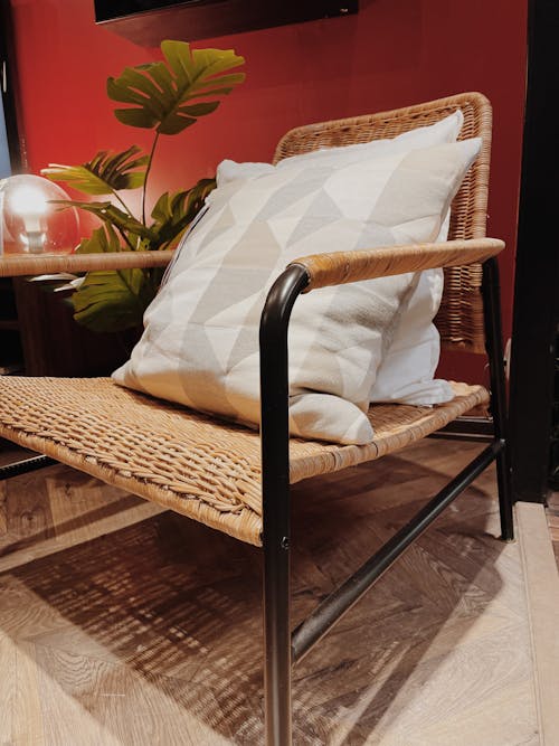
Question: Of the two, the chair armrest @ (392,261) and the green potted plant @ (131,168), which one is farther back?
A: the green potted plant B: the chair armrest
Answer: A

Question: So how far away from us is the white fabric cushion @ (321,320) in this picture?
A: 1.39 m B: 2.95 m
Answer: A

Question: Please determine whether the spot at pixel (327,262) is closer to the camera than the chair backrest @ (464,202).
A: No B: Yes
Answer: B

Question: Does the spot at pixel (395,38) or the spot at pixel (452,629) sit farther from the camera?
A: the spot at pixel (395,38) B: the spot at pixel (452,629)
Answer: A

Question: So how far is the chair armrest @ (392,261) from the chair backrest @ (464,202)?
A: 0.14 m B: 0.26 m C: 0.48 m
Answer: C

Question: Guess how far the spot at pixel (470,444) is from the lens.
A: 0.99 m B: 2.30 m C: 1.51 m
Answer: B

